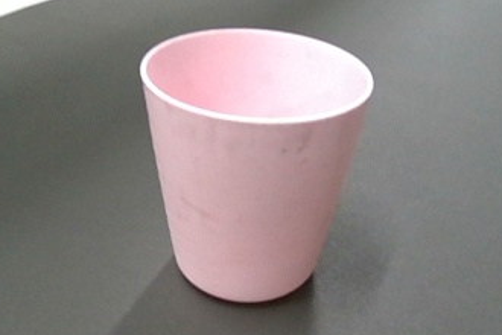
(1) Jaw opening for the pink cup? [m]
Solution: 0.065
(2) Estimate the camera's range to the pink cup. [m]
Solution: 0.182
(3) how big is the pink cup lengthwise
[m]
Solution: 0.099
